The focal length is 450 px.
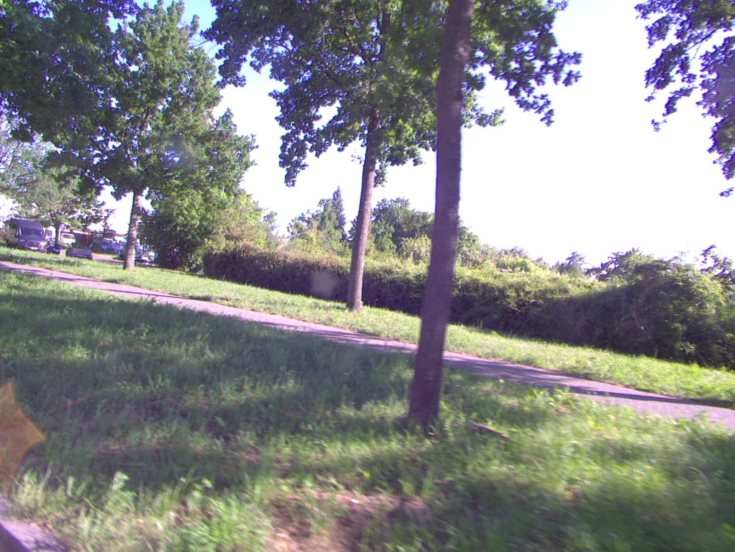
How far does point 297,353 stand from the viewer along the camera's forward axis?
6.23 metres

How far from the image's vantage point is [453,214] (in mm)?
3767

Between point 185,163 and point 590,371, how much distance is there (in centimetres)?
1576

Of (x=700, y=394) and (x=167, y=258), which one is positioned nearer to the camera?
(x=700, y=394)

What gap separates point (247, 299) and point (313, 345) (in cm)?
760

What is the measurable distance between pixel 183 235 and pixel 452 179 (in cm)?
3046

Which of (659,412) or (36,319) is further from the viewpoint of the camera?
(36,319)

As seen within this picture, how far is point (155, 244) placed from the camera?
107 feet

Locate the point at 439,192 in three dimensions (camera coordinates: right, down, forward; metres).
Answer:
(0.60, -0.67, 3.76)

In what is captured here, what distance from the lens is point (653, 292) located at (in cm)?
1310

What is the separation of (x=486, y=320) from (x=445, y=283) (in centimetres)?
1226

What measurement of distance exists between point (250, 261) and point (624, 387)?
21560 millimetres

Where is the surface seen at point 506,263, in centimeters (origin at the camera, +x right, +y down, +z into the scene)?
(918, -79, 2969)

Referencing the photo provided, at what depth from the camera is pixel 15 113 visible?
11609 millimetres

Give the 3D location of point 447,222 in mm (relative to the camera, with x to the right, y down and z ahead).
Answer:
(657, -419, 3725)

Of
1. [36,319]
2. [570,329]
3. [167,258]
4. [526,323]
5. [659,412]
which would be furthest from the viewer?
[167,258]

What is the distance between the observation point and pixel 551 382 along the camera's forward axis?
22.9 feet

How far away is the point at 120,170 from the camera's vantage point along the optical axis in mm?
15959

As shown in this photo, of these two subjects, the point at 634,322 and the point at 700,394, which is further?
the point at 634,322

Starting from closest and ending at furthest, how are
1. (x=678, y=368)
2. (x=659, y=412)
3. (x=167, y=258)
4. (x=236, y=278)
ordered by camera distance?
(x=659, y=412), (x=678, y=368), (x=236, y=278), (x=167, y=258)

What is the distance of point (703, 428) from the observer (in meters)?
4.92

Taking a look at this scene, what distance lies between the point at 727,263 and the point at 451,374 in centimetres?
1578

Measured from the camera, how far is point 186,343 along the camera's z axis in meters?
6.57
